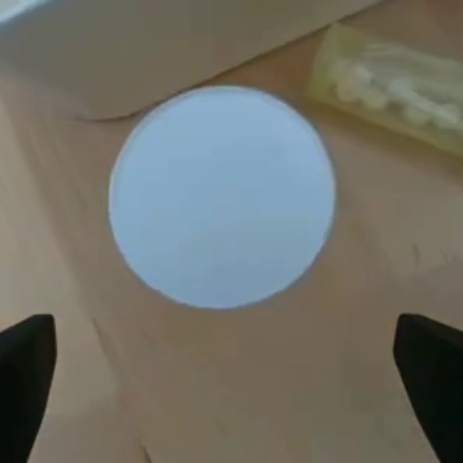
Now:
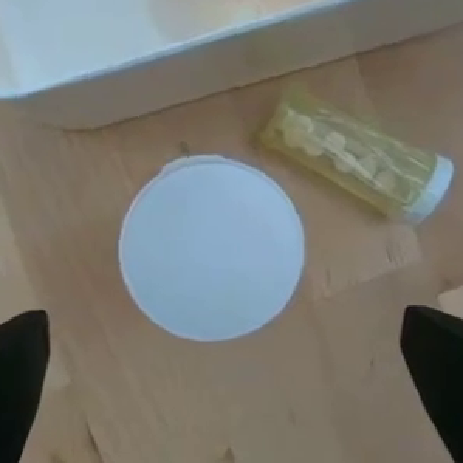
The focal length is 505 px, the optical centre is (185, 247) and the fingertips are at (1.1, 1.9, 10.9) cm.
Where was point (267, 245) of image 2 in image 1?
[283, 185]
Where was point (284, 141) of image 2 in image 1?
[337, 96]
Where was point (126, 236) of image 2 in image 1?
[114, 195]
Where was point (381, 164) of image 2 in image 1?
out of view
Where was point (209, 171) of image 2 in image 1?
[210, 101]
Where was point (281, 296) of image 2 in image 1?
[308, 251]
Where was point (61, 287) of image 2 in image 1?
[105, 287]
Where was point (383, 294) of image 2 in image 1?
out of view
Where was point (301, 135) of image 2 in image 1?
[358, 86]
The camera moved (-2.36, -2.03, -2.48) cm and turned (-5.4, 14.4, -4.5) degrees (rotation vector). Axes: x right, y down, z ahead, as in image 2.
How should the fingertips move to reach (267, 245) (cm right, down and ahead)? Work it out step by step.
Match in image 1: (283, 185)
Lens distortion: small
With the camera's turn undone = (283, 185) rotated by (5.4, -14.4, 4.5) degrees = (162, 140)
Shift in x = 162 - 267 = -105 px
Pixels from centre = 162 - 185 = -23 px
Depth = (focal length * move right - pixels from centre * move ahead) / shift = (505 * (-2.36) - (-23) * (-2.48)) / (-105) = (-1191.8 - 57.04) / (-105) = -1248.84 / (-105) = 11.9 cm
Right of the camera = (x - centre x) * depth / focal length = (267 - 185) * 11.9 / 505 = 1.9 cm
Down from the camera = (y - centre y) * depth / focal length = (245 - 247) * 11.9 / 505 = 0.0 cm
Offset = (right, down, depth) - fingertips = (1.9, 0.0, 11.9) - (1.1, 1.9, 10.9) = (0.8, -1.9, 1.0) cm
Would the fingertips close on that exact spot? no
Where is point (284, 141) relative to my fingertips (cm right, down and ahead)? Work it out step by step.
Match in image 1: (337, 96)
Lens distortion: small
With the camera's turn undone = (337, 96) rotated by (5.4, -14.4, 4.5) degrees = (221, 58)
Shift in y = 58 - 141 = -83 px
Pixels from centre = 58 - 247 = -189 px
Depth = (focal length * move down - pixels from centre * move ahead) / shift = (505 * (-2.03) - (-189) * (-2.48)) / (-83) = (-1025.15 - 468.72) / (-83) = -1493.87 / (-83) = 18.0 cm
Right of the camera = (x - centre x) * depth / focal length = (284 - 185) * 18.0 / 505 = 3.5 cm
Down from the camera = (y - centre y) * depth / focal length = (141 - 247) * 18.0 / 505 = -3.8 cm
Offset = (right, down, depth) - fingertips = (3.5, -3.8, 18.0) - (1.1, 1.9, 10.9) = (2.4, -5.7, 7.1) cm
Would the fingertips close on that exact spot? no
